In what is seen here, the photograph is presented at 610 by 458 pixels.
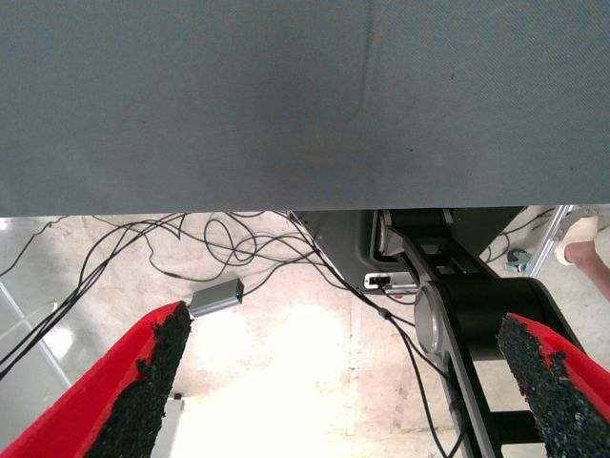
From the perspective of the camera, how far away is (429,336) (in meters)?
0.54

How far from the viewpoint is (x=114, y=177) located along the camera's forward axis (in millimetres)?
227

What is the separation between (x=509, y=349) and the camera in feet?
0.31

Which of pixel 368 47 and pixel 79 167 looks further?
pixel 79 167

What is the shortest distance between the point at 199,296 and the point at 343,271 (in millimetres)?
653

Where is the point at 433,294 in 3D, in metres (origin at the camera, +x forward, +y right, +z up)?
(0.535, 0.176, -0.089)

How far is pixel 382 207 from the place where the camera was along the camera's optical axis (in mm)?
246

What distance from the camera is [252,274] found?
1.36 meters

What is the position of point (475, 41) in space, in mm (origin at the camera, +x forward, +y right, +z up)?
(189, 84, 99)

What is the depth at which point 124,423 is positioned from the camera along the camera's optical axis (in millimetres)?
64

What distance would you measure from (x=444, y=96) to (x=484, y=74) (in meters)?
0.02

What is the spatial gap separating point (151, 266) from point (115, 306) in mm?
268

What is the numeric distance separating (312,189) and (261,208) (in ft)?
0.12

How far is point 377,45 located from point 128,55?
128 mm

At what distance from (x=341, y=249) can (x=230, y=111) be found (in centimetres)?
76.1

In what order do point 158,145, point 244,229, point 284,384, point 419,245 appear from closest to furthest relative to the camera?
1. point 158,145
2. point 419,245
3. point 244,229
4. point 284,384

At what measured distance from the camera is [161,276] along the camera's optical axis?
1357 mm

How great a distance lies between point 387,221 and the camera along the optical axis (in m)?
0.86

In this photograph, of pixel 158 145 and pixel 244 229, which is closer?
pixel 158 145

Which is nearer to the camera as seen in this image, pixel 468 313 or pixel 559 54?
pixel 559 54

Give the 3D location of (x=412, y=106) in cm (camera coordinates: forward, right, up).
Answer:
(20.8, 5.7, 7.1)

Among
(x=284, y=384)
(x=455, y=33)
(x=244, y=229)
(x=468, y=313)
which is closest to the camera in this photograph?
(x=455, y=33)

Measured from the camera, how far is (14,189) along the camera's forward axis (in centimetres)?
22.9
